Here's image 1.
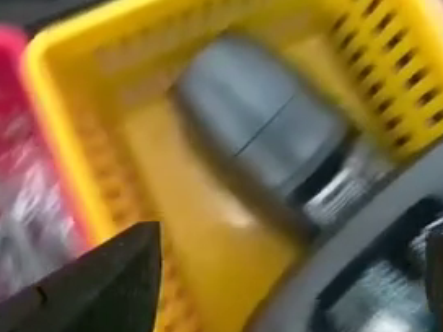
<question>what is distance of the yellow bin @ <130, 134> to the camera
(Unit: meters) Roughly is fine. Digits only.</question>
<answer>0.20</answer>
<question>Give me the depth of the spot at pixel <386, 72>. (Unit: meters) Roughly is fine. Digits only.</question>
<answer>0.18</answer>
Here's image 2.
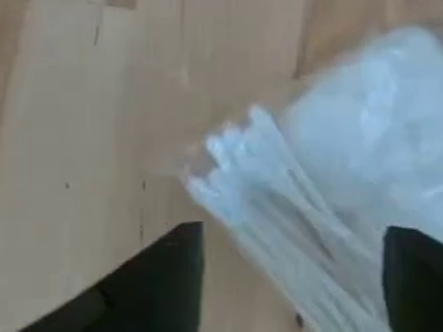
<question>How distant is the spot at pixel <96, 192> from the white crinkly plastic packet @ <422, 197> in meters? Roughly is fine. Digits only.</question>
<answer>0.08</answer>
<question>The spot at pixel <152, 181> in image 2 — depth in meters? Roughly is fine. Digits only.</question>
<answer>0.14</answer>
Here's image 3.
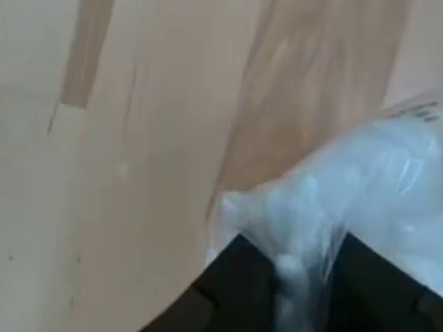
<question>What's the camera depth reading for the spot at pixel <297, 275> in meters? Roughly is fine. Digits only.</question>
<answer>0.09</answer>
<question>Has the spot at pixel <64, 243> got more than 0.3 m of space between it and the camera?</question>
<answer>no</answer>
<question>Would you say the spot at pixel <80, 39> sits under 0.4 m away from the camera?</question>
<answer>yes</answer>
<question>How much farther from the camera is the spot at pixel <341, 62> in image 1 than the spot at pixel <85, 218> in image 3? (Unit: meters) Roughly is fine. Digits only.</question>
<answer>0.03</answer>
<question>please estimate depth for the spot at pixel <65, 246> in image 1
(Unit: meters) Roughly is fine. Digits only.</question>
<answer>0.17</answer>
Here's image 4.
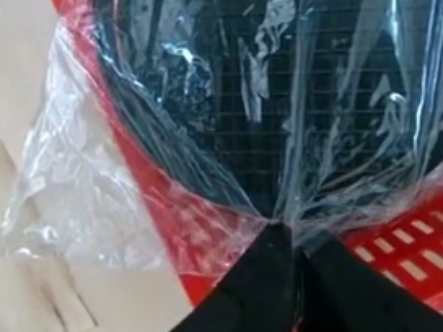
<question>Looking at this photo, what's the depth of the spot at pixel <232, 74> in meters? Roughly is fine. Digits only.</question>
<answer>0.10</answer>
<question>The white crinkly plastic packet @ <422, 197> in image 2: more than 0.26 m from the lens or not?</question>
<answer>no</answer>
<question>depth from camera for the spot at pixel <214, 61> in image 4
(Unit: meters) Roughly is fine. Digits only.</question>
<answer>0.10</answer>
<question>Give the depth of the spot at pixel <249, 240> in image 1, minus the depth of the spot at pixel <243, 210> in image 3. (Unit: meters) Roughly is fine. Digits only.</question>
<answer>0.10</answer>
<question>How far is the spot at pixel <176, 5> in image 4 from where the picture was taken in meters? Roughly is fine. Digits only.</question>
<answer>0.10</answer>
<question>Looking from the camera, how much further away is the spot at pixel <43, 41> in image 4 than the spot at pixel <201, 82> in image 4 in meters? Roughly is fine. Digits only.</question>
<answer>0.10</answer>
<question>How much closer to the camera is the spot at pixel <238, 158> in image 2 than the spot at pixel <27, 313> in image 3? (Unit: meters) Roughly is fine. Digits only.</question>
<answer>0.04</answer>
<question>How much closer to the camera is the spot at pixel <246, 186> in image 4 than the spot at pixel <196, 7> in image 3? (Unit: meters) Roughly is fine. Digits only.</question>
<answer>0.06</answer>
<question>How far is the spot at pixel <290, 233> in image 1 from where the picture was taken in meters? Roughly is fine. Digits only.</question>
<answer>0.18</answer>
